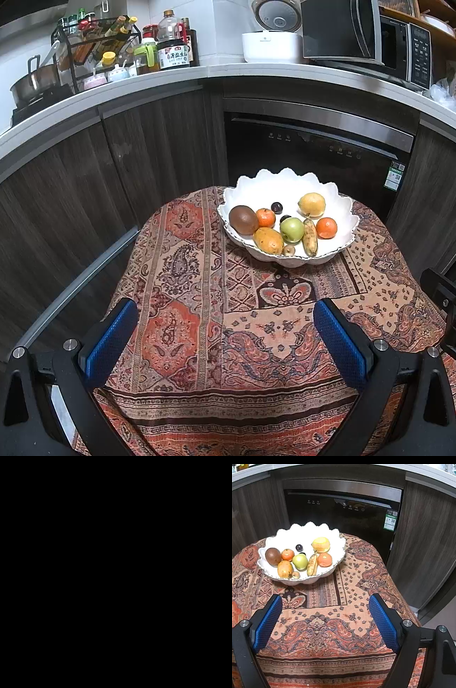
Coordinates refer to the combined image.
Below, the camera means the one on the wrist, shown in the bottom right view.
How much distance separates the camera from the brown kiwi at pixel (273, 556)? 404 mm.
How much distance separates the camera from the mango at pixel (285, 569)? 382 mm.
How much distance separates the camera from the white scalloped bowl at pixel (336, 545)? 451 mm.
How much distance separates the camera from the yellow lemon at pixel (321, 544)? 445 mm.
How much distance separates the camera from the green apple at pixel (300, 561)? 395 mm.
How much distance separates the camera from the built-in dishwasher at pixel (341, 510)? 569 mm.
